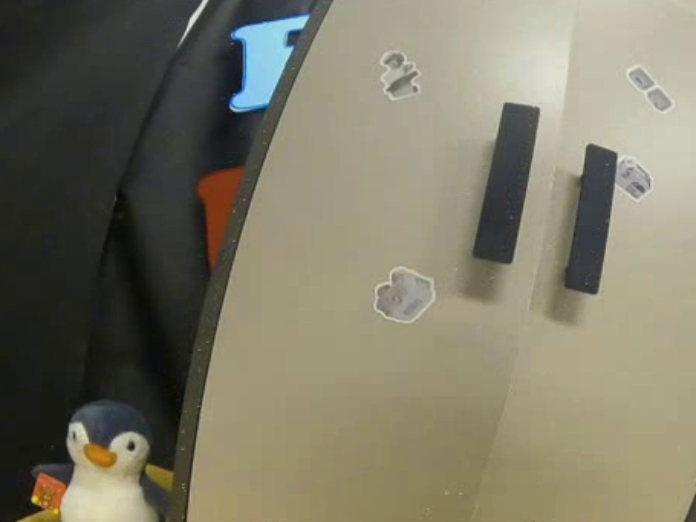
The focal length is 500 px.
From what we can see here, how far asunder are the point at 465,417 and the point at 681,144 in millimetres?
264

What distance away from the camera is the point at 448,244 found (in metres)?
0.266

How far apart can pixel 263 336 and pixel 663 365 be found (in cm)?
24.6

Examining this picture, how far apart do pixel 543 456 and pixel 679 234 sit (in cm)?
18.8

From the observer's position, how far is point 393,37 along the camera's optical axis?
31.0 centimetres

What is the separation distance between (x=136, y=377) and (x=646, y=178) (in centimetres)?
62.4

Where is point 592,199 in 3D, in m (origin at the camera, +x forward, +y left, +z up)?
(0.275, -0.147, 0.046)

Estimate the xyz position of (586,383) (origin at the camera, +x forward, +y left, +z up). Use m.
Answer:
(0.263, -0.142, -0.081)

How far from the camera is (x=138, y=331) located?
0.616 meters

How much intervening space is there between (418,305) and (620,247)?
13.8 cm

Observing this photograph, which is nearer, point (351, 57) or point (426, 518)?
point (426, 518)

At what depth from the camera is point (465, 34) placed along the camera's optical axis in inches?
11.82

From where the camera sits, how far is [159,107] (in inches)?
25.64

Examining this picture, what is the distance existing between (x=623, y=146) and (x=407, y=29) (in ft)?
0.565

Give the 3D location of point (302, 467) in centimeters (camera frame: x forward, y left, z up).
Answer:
(25.3, 2.9, -12.8)

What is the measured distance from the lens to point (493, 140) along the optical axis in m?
0.277

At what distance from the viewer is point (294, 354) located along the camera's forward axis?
0.271 metres

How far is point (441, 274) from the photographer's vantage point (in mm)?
263

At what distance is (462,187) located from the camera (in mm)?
273
